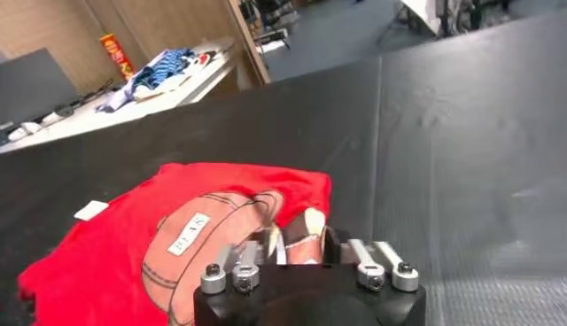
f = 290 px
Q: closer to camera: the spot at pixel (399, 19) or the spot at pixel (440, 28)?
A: the spot at pixel (440, 28)
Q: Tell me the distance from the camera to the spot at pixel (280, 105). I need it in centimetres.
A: around 47.8 cm
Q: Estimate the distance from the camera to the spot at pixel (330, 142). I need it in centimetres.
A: around 34.0 cm
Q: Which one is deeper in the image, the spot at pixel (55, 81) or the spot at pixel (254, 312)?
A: the spot at pixel (55, 81)
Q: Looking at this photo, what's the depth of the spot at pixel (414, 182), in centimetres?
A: around 24.6 cm
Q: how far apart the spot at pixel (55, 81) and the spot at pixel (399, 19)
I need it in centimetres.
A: around 326.6 cm
